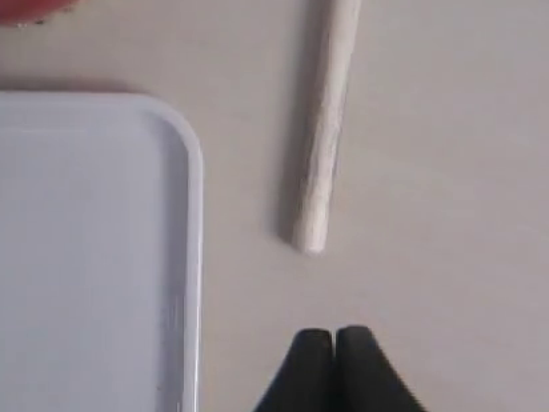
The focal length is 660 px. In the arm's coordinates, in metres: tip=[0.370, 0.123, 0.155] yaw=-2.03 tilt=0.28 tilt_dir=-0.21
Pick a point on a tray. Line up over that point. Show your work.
Tray: pixel (51, 207)
Where the gripper would land: (347, 238)
Gap right in the picture: about -0.135 m
Gap up in the picture: about 0.010 m
Picture right, in the arm's axes = (cos(yaw), sin(yaw)) = (cos(-2.03), sin(-2.03)) = (-0.443, -0.896)
Picture up, in the arm's axes = (-sin(yaw), cos(yaw)) = (0.896, -0.443)
Move = gap right * picture right + gap up * picture up = -0.135 * (-0.443, -0.896) + 0.010 * (0.896, -0.443) = (0.069, 0.117) m
New position = tip + move = (0.370, 0.123) + (0.069, 0.117) = (0.439, 0.240) m
Length of the move = sqrt(0.069^2 + 0.117^2) = 0.136 m
Lined up to begin with (within 0.02 m)? 0.136 >= 0.02, so no
